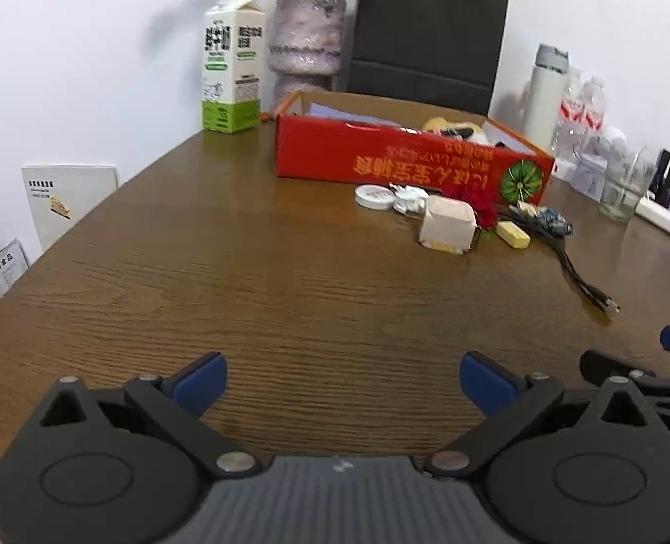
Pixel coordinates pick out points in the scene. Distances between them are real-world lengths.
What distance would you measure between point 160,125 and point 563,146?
35.16 inches

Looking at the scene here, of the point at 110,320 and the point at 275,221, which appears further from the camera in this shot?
the point at 275,221

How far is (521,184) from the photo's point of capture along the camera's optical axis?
0.384 meters

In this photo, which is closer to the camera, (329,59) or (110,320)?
(110,320)

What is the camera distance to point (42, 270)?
0.221 m

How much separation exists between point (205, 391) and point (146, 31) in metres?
0.836

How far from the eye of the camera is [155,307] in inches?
8.24

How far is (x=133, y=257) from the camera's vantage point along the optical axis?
0.814 ft

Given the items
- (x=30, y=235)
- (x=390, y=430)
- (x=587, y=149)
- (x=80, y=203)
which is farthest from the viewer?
(x=30, y=235)

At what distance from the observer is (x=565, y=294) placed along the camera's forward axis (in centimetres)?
26.4

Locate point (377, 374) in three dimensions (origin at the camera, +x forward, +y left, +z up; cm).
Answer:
(18.7, -2.2, -5.4)

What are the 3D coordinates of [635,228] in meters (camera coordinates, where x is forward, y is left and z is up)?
(0.435, -0.476, 0.066)

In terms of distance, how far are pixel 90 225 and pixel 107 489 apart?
309 millimetres

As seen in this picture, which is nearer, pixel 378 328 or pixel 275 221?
pixel 378 328

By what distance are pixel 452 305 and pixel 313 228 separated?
0.132 m

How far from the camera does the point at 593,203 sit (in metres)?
0.493

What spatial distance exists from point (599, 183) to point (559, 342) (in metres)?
0.442

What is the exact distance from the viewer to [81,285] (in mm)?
215

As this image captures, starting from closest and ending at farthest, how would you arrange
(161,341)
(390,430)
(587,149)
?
(390,430) → (161,341) → (587,149)

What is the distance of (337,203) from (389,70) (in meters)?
0.341

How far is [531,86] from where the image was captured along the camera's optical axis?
50.8 cm

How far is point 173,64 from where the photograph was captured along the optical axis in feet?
2.127

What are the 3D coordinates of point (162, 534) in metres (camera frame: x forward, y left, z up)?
(0.039, 0.025, -0.038)
